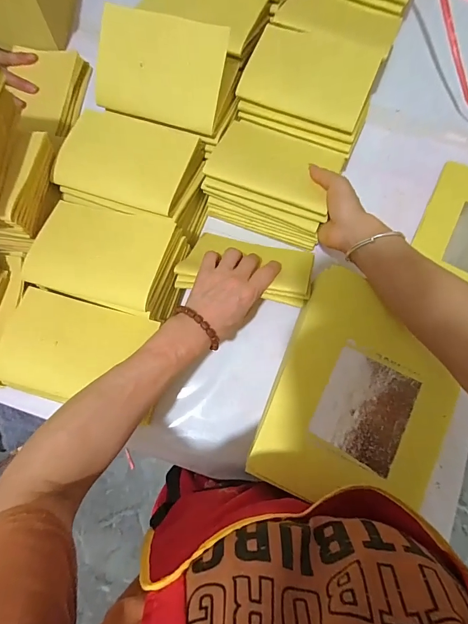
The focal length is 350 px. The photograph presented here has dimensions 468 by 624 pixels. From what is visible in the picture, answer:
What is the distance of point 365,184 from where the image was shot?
560 millimetres

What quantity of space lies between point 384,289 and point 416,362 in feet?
0.29

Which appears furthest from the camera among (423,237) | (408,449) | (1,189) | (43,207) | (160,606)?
(423,237)

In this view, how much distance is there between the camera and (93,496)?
4.141 feet

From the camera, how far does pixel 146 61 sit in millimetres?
431

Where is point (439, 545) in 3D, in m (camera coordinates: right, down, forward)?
(0.133, 0.152, 0.228)

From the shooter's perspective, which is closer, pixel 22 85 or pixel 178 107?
pixel 178 107

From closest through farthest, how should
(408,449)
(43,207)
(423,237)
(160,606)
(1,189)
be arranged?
(160,606)
(408,449)
(1,189)
(43,207)
(423,237)

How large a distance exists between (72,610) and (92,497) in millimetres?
1200

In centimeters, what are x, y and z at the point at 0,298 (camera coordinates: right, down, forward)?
(-28.0, -1.6, 42.2)

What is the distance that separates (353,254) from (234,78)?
292mm

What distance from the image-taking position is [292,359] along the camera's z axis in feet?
1.20

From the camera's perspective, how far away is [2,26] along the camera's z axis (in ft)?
1.87

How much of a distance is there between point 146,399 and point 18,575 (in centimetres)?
15.1

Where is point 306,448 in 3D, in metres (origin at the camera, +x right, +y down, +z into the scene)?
(0.072, 0.136, 0.350)

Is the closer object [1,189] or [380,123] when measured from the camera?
[1,189]

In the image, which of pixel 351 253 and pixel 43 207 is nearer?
pixel 351 253

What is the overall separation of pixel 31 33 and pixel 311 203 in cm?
55.2

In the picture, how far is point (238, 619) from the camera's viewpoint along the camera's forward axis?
171mm

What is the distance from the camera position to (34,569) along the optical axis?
201 mm

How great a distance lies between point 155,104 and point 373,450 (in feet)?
1.56

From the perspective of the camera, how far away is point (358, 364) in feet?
1.20

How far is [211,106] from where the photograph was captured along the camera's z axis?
42.9cm
